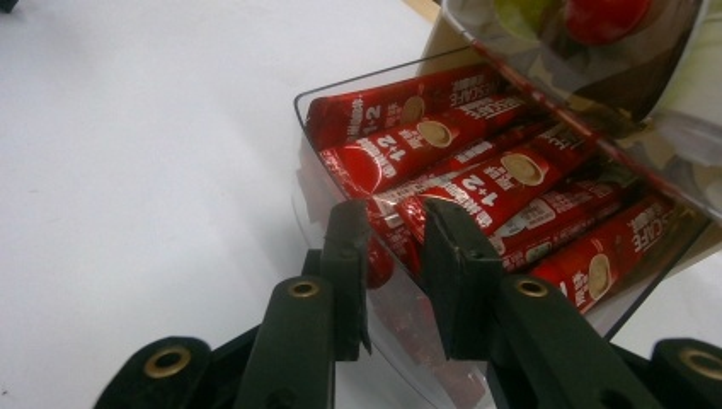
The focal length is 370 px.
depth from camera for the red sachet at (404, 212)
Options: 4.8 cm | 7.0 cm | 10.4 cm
10.4 cm
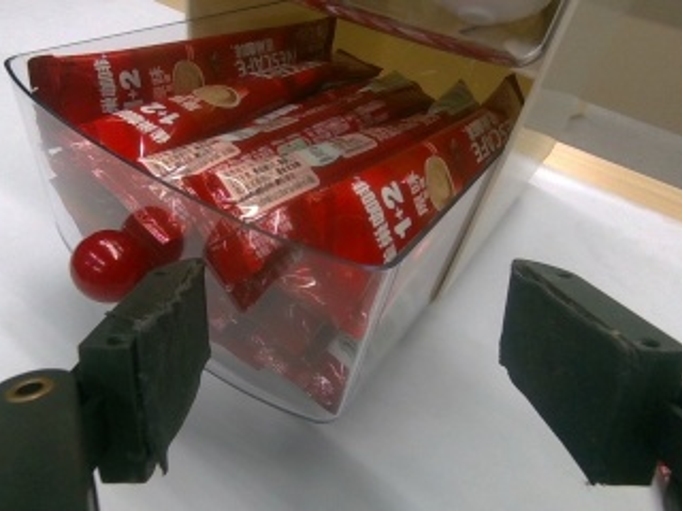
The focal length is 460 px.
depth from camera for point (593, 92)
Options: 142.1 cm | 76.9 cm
142.1 cm
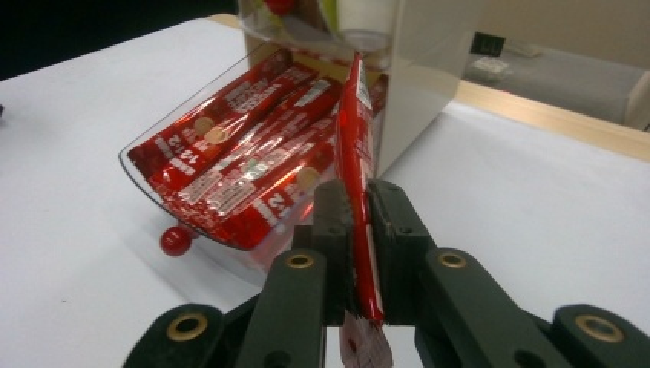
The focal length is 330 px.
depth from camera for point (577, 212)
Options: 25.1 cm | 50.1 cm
25.1 cm
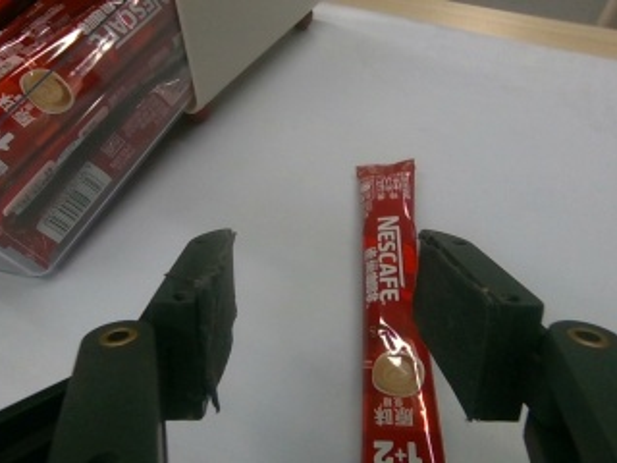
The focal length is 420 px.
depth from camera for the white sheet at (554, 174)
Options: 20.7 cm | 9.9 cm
20.7 cm
